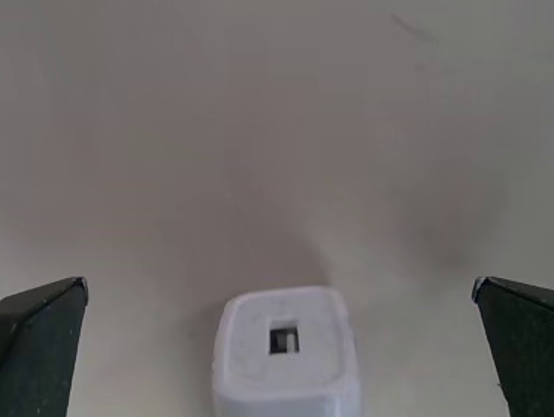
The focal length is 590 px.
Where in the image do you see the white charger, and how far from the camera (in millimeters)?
(284,404), 83 millimeters

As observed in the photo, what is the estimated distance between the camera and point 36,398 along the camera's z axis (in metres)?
0.074

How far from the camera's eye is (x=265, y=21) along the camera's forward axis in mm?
93

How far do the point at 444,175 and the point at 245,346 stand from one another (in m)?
0.043

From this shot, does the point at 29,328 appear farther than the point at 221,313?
No

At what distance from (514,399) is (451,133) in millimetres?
43

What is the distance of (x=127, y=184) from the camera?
0.328 feet

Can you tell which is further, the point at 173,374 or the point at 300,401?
the point at 173,374

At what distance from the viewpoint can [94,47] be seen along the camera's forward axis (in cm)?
9.3

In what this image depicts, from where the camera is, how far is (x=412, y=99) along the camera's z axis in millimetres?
96

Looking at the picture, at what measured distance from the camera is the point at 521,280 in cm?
10.7

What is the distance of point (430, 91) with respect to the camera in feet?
0.315

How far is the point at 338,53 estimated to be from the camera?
0.094 meters

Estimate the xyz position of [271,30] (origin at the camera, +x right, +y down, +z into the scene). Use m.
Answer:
(-0.001, -0.027, 0.093)

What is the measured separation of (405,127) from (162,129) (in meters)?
0.039

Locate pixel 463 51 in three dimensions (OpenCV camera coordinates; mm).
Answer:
(28, -24, 94)
